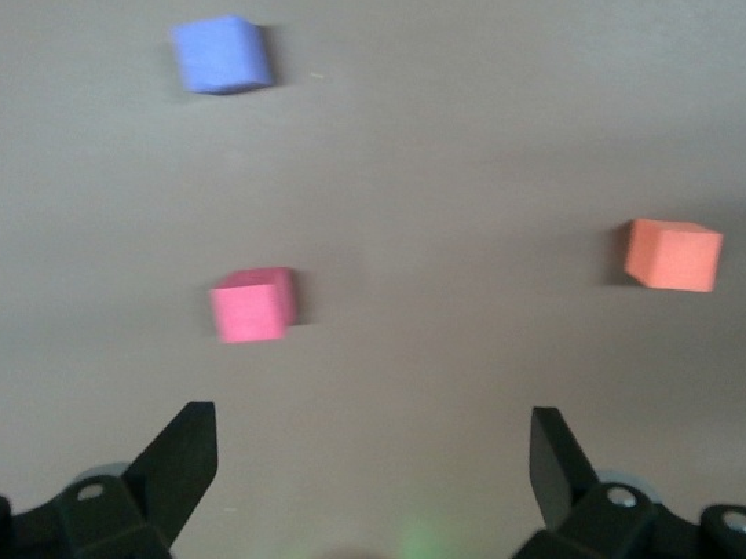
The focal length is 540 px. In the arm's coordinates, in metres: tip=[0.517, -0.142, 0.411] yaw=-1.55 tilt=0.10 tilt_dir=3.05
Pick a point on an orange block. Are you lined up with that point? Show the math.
Orange block: pixel (673, 255)
Where the gripper would land: (402, 221)
Offset right in the image ≈ 0.265 m
Offset up in the image ≈ -0.029 m
Image right, in the arm's axes = (cos(yaw), sin(yaw)) = (cos(-1.55), sin(-1.55)) = (0.021, -1.000)
Image up, in the arm's axes = (-sin(yaw), cos(yaw)) = (1.000, 0.021)
Move = offset right × image right + offset up × image up = 0.265 × (0.021, -1.000) + (-0.029) × (1.000, 0.021) = (-0.023, -0.266) m
New position = tip + move = (0.517, -0.142) + (-0.023, -0.266) = (0.494, -0.408) m
Distance to move = √((-0.023)² + (-0.266)²) = 0.267 m
Lined up (within 0.02 m)? 0.267 ≥ 0.02, so no
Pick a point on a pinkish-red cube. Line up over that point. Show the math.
Pinkish-red cube: pixel (255, 307)
Where the gripper would land: (402, 221)
Offset right in the image ≈ -0.147 m
Offset up in the image ≈ -0.074 m
Image right, in the arm's axes = (cos(yaw), sin(yaw)) = (cos(-1.55), sin(-1.55)) = (0.021, -1.000)
Image up, in the arm's axes = (-sin(yaw), cos(yaw)) = (1.000, 0.021)
Move = offset right × image right + offset up × image up = -0.147 × (0.021, -1.000) + (-0.074) × (1.000, 0.021) = (-0.077, 0.145) m
New position = tip + move = (0.517, -0.142) + (-0.077, 0.145) = (0.440, 0.003) m
Distance to move = √((-0.077)² + 0.145²) = 0.164 m
Lined up before moving (within 0.02 m)? 0.164 ≥ 0.02, so no
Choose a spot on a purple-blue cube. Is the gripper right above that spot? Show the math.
Purple-blue cube: pixel (220, 50)
Where the gripper would land: (402, 221)
Offset right in the image ≈ -0.158 m
Offset up in the image ≈ 0.170 m
Image right, in the arm's axes = (cos(yaw), sin(yaw)) = (cos(-1.55), sin(-1.55)) = (0.021, -1.000)
Image up, in the arm's axes = (-sin(yaw), cos(yaw)) = (1.000, 0.021)
Move = offset right × image right + offset up × image up = -0.158 × (0.021, -1.000) + 0.170 × (1.000, 0.021) = (0.167, 0.162) m
New position = tip + move = (0.517, -0.142) + (0.167, 0.162) = (0.684, 0.020) m
Distance to move = √(0.167² + 0.162²) = 0.233 m
Lined up (within 0.02 m)? 0.233 ≥ 0.02, so no
